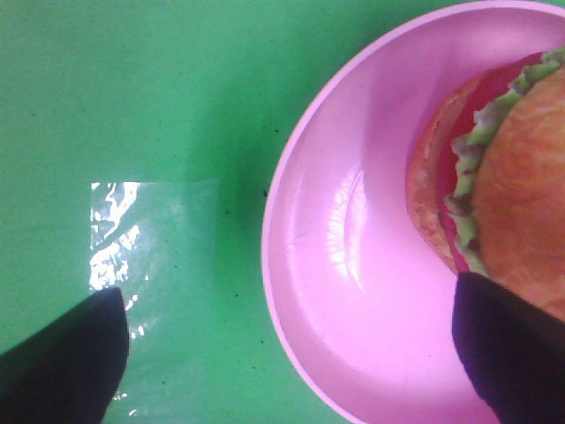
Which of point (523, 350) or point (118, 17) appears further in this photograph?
point (118, 17)

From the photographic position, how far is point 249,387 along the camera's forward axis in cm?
23.8

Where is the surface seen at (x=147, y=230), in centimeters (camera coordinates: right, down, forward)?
(-6.5, 1.6, 21.4)

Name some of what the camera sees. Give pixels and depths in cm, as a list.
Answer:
- plate [345, 291]: 22.5 cm

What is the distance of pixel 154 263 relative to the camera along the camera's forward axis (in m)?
0.218

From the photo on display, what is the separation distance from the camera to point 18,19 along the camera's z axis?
0.186 meters

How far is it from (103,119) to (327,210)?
111mm

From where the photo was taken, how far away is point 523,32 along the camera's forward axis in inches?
7.83

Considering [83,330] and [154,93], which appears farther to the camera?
[154,93]

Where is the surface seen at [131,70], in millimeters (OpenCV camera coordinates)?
(-66, -55, 195)

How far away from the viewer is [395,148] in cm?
21.5

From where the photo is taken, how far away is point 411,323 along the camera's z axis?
23.5 centimetres

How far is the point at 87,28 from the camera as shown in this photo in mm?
189

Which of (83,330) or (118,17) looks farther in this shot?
(118,17)

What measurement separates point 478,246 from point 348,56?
4.06 inches

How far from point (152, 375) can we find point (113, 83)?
0.148 meters

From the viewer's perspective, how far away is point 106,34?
19.1 cm

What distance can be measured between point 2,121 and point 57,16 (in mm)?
52
